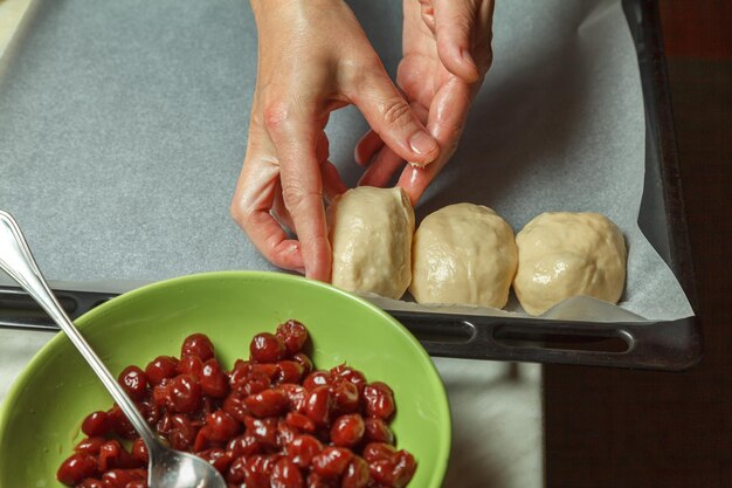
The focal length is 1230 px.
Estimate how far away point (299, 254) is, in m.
0.658
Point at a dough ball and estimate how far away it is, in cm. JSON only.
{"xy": [568, 260], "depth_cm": 65.3}
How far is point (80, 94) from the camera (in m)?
0.777
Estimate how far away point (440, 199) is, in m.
0.715
